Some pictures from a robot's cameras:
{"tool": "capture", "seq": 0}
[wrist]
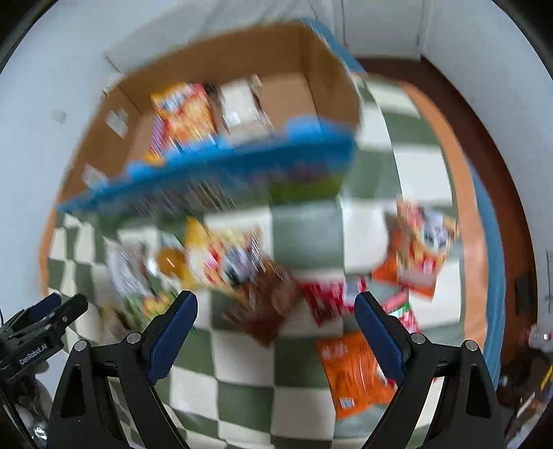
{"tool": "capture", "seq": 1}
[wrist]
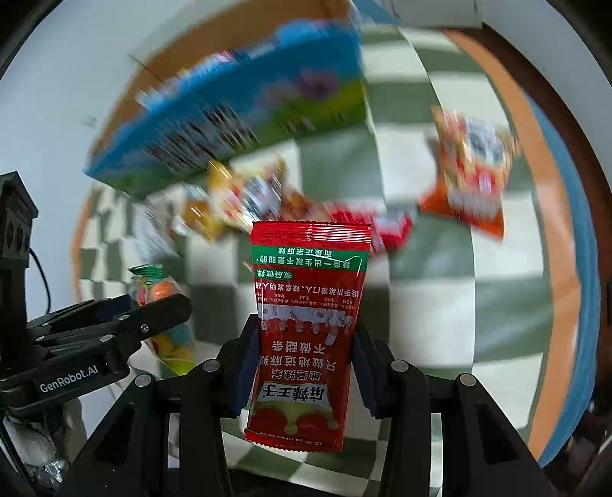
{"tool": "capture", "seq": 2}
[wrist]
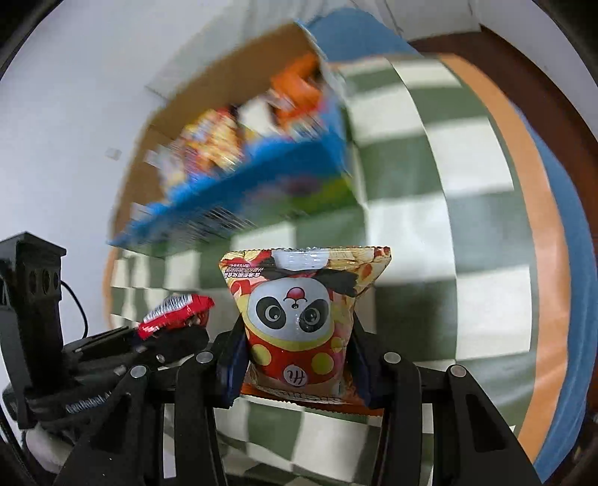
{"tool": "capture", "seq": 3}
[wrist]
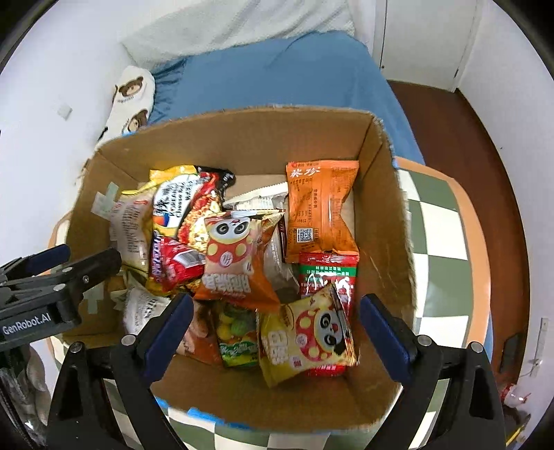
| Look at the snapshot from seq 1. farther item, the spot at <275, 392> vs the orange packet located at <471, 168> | the orange packet located at <471, 168> |
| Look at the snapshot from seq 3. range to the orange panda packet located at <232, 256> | 162 millimeters |
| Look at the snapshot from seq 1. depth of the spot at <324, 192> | 229 millimeters |
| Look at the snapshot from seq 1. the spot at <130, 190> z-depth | 279 millimeters |
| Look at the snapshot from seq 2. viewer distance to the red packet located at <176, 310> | 104 millimeters |
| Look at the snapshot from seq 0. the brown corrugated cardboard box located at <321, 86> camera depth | 231 millimeters |
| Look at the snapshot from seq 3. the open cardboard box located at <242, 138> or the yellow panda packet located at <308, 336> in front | the yellow panda packet |
